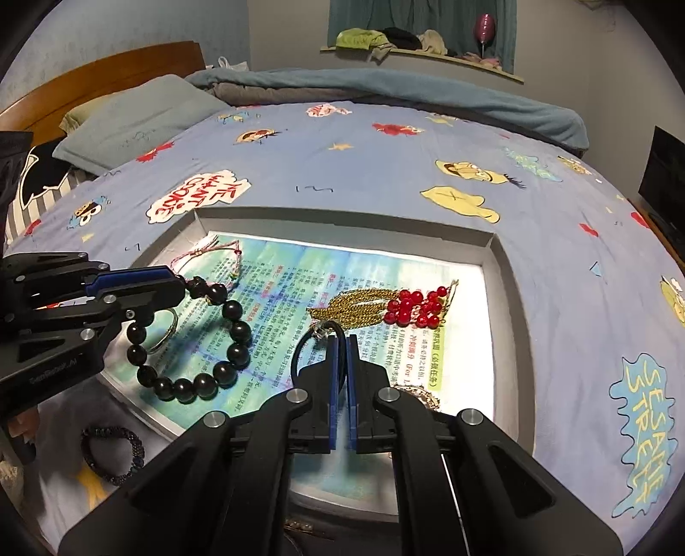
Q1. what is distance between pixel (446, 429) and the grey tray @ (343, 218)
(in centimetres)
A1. 17.6 centimetres

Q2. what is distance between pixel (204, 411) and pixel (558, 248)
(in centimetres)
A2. 36.1 centimetres

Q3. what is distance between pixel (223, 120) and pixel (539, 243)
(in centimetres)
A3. 90.1 centimetres

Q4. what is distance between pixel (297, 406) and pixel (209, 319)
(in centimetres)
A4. 13.5 centimetres

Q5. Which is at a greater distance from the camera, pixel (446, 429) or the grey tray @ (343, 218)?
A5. the grey tray @ (343, 218)

